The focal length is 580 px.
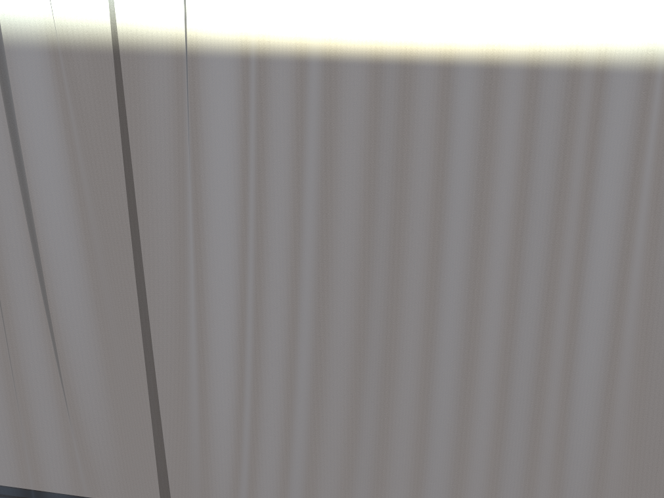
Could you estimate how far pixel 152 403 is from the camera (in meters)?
1.29

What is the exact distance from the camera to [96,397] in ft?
4.32

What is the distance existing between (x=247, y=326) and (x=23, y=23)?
2.25 feet

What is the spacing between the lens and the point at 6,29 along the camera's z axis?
107cm

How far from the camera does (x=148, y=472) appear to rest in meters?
1.35

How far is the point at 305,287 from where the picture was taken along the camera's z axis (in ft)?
3.74

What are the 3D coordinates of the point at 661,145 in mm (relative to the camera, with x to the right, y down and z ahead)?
(559, -176, 929)

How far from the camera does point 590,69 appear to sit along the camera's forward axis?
91 centimetres

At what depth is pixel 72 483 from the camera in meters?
1.44

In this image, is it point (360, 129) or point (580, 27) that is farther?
point (360, 129)

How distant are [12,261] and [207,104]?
57cm

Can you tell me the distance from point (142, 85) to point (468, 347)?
76 cm

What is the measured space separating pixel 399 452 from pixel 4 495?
0.97m

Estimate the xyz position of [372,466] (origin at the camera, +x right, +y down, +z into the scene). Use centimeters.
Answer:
(8, 45, 120)

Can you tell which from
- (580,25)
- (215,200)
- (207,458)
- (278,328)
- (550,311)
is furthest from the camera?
(207,458)

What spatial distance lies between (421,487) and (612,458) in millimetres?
402

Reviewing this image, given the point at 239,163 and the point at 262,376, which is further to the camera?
the point at 262,376

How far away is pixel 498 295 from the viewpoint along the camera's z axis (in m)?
1.05

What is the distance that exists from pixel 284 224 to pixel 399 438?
19.5 inches

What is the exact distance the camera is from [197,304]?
3.75 ft

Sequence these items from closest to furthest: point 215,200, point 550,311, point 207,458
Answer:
point 550,311 → point 215,200 → point 207,458

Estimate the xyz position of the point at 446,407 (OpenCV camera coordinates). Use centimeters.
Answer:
(23, 31, 113)

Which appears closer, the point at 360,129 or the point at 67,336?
the point at 360,129
